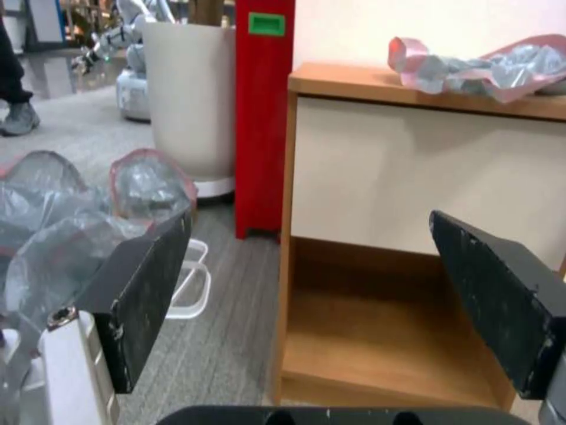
* **the garbage bag at x=150, y=186 span across:** 26.1 cm
* **the garbage bag at x=150, y=186 distance from viewpoint:** 87.9 cm
